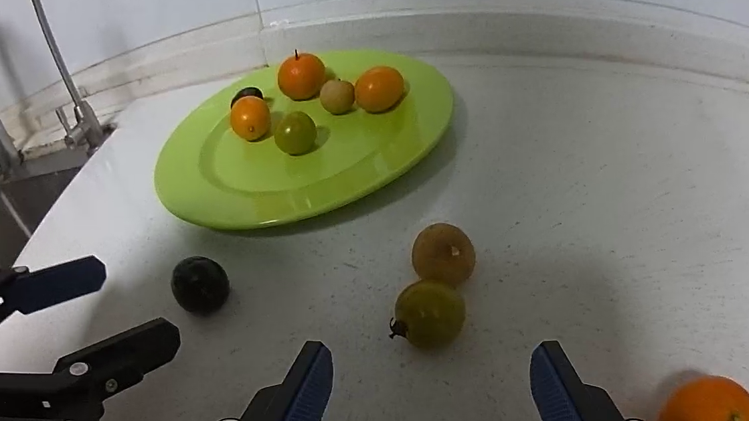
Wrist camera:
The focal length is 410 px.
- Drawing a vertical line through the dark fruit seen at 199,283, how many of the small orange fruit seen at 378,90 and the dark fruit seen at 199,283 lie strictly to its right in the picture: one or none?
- one
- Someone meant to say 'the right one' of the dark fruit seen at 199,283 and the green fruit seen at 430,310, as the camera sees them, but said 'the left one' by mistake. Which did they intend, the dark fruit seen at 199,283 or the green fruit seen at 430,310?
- the green fruit
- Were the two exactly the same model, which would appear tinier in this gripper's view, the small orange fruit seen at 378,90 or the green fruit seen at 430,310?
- the small orange fruit
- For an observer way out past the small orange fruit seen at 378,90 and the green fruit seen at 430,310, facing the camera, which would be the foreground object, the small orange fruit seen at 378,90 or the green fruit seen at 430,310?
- the small orange fruit
